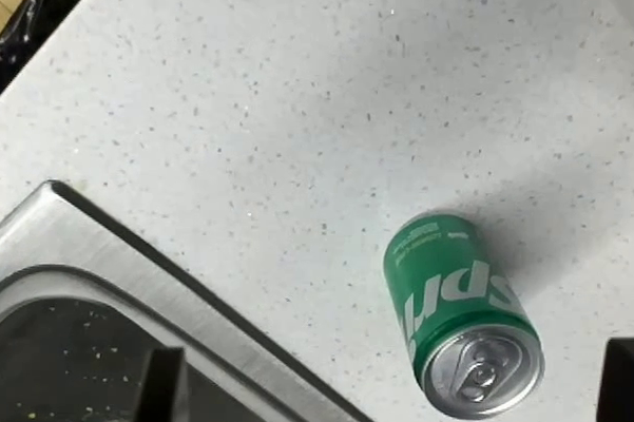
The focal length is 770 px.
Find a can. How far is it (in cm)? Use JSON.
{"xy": [475, 348], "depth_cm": 34.7}
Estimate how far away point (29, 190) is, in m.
0.407
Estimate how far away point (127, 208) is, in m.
0.412
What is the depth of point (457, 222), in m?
0.405
